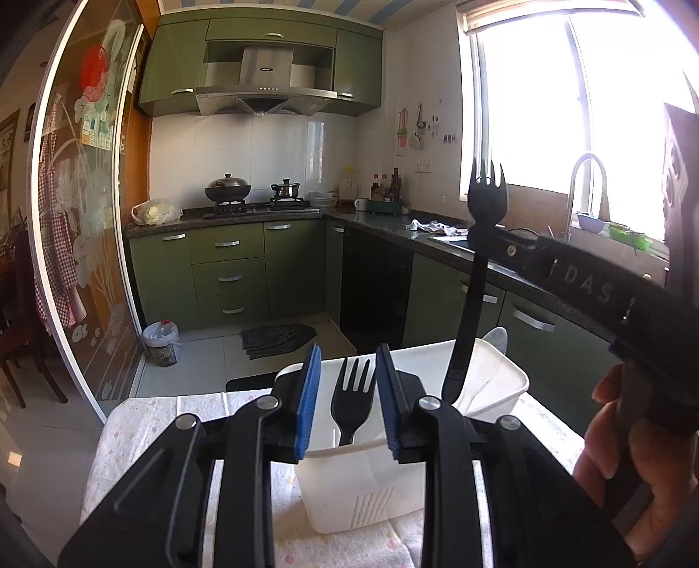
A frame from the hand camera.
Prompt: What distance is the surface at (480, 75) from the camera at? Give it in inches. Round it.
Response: 43

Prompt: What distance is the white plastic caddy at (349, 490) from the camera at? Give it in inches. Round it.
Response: 5

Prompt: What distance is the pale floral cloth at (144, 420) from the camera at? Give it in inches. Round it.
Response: 9

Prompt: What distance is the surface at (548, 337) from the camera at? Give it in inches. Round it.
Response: 19

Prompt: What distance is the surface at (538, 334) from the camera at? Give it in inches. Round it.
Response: 20

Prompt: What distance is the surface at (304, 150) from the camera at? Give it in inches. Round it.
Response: 79

